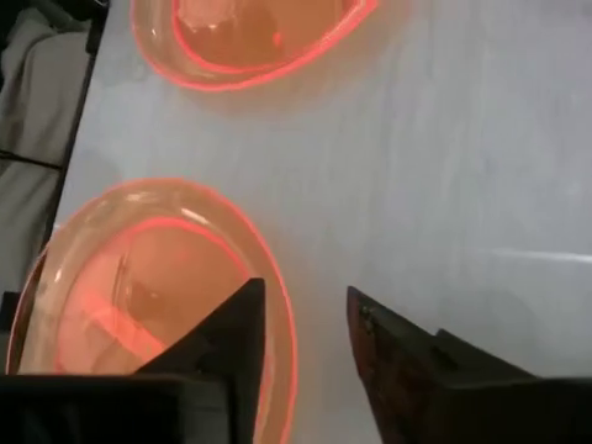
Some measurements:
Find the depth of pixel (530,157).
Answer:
14.2 cm from the camera.
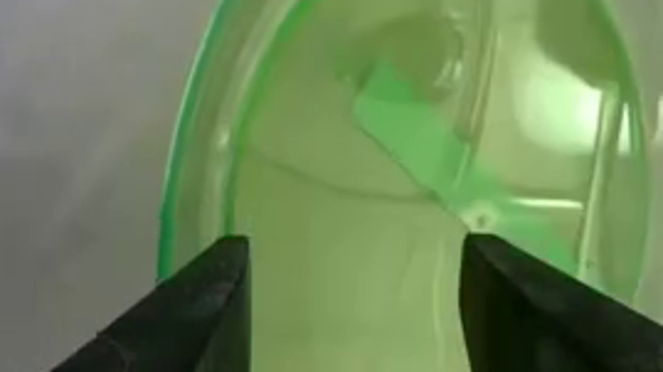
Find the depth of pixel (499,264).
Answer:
9.2 cm from the camera.
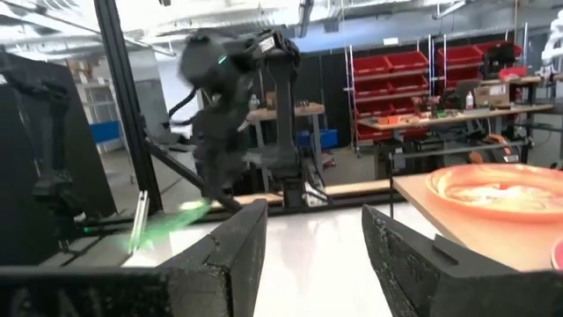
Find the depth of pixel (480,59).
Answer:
354.8 cm from the camera.
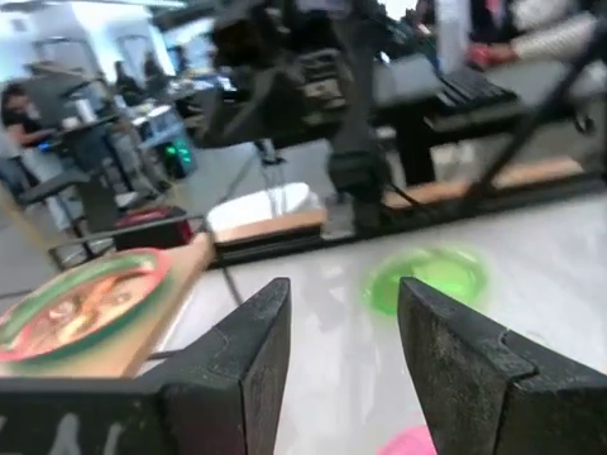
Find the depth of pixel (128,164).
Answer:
379.8 cm from the camera.
